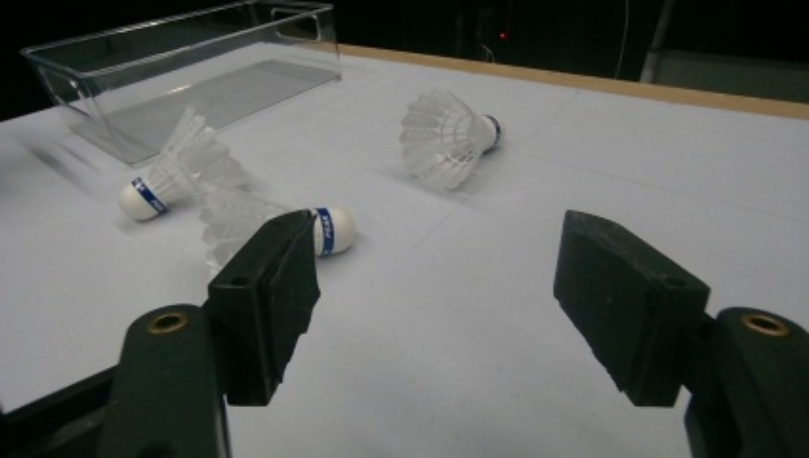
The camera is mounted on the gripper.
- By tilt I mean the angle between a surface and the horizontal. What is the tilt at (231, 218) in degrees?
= 72
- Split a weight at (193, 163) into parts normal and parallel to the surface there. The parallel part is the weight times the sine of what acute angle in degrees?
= 81
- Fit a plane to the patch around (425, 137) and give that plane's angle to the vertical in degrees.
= 19
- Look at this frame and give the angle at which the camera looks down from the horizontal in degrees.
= 38
